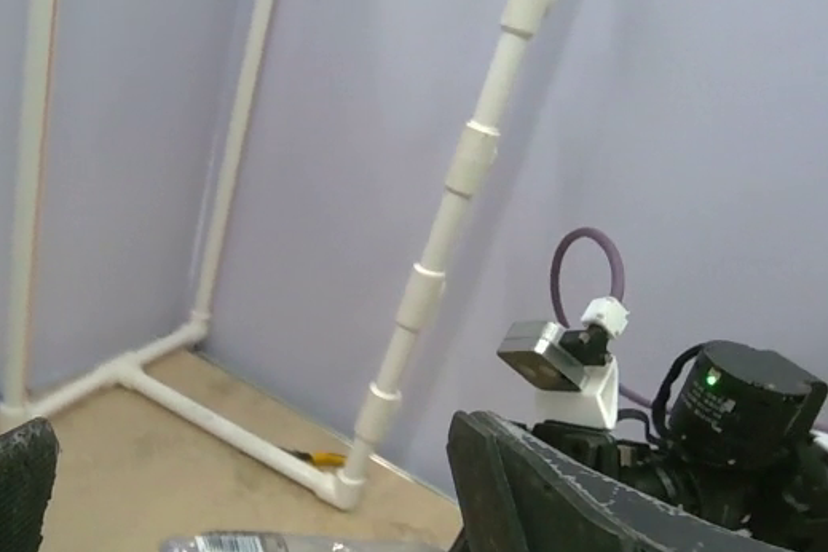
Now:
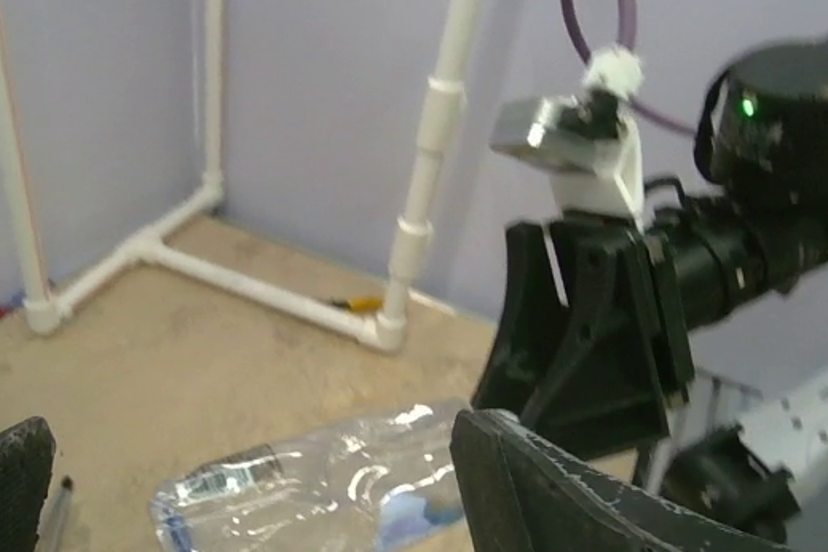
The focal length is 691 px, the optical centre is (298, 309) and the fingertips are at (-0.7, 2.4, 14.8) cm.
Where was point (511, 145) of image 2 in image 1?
[517, 353]
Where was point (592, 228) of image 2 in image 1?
[574, 430]
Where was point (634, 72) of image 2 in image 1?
[622, 319]
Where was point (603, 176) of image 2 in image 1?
[587, 393]
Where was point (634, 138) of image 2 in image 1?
[614, 369]
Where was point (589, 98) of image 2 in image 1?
[586, 328]
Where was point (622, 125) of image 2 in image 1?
[609, 356]
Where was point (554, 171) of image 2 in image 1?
[543, 385]
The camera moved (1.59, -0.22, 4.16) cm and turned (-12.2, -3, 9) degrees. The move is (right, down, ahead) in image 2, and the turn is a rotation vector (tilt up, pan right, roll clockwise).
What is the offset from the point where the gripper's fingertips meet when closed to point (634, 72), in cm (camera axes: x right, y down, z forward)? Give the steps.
Same point in image 1: (622, 319)
Lens distortion: too large to triangulate
Depth by eye ≈ 29.2 cm
Right of the camera = (x - centre x) × depth / focal length = (634 - 298) × 29.2 / 691 = 14.2 cm
Down from the camera = (y - centre y) × depth / focal length = (72 - 309) × 29.2 / 691 = -10.0 cm
From the fingertips = (right, down, depth) - fingertips = (14.2, -10.0, 29.2) - (-0.7, 2.4, 14.8) = (14.9, -12.4, 14.4) cm
Would closing now pinch that exact spot? no
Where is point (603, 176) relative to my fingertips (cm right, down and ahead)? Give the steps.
Same point in image 1: (587, 393)
Lens distortion: too large to triangulate
Depth by eye ≈ 30.6 cm
Right of the camera = (x - centre x) × depth / focal length = (603 - 298) × 30.6 / 691 = 13.5 cm
Down from the camera = (y - centre y) × depth / focal length = (176 - 309) × 30.6 / 691 = -5.9 cm
From the fingertips = (right, down, depth) - fingertips = (13.5, -5.9, 30.6) - (-0.7, 2.4, 14.8) = (14.2, -8.3, 15.8) cm
Would closing now pinch that exact spot? no
